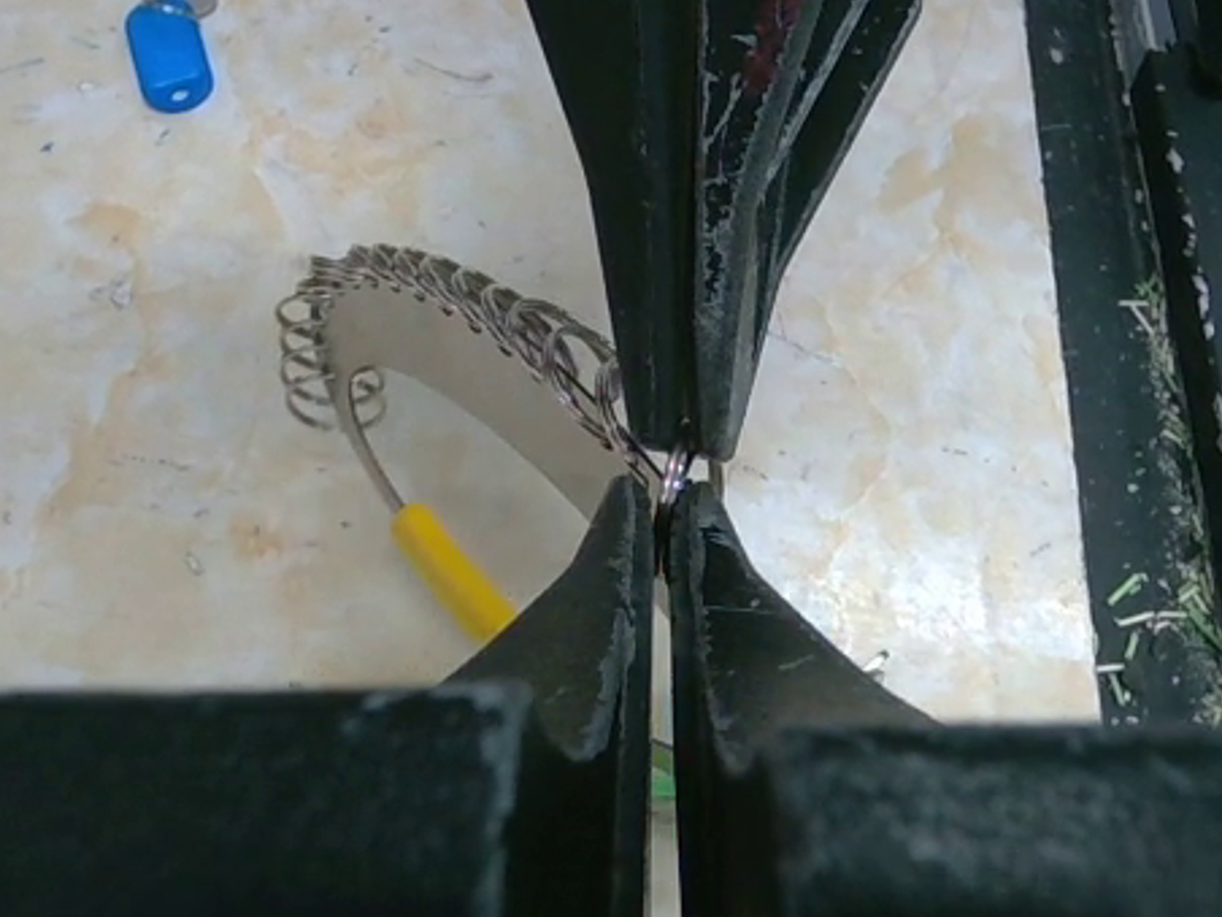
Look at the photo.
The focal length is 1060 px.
Gust hitting the blue key at pixel (x=166, y=36) on its outward-facing side: would it move left or right in the photo?
Answer: right
Would the blue key at pixel (x=166, y=36) sit on the right once the photo is rotated through 180 degrees?
Answer: yes
